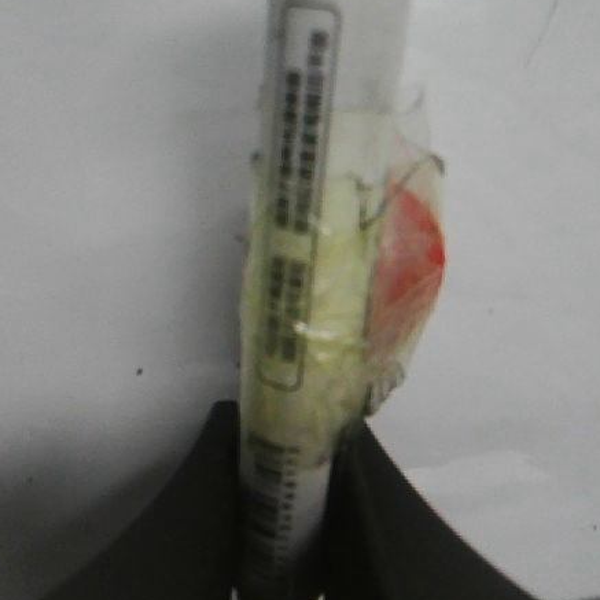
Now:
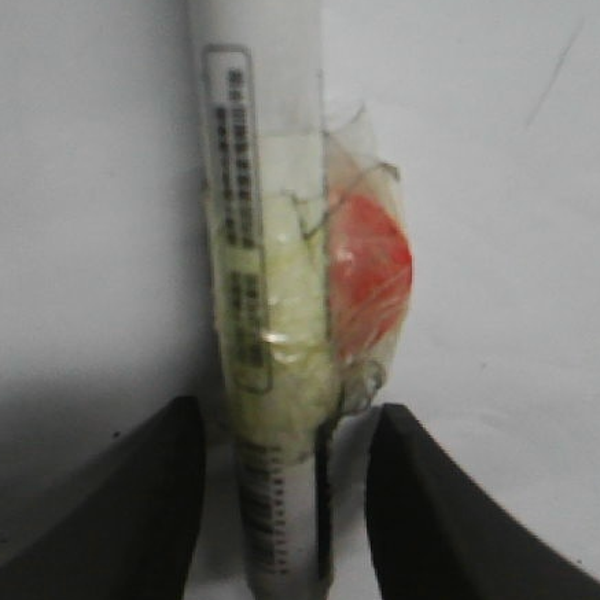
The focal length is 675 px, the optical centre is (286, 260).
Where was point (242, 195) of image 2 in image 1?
moved
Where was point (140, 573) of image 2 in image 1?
on the gripper
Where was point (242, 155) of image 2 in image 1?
moved
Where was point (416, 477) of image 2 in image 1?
on the gripper
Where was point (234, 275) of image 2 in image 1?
moved
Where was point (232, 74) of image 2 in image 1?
moved
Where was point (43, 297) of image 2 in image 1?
[78, 269]
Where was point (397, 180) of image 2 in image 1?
moved
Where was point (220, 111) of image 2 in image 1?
moved
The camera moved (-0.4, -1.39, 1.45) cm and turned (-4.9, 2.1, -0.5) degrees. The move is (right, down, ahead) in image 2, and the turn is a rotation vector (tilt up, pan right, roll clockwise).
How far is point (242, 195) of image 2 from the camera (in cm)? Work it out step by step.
Match in image 1: it moved, so can't triangulate
Depth by eye ~ 7.8 cm
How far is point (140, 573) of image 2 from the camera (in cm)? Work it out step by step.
Match in image 1: it moves with the camera, so can't triangulate
Depth by eye ~ 7.7 cm
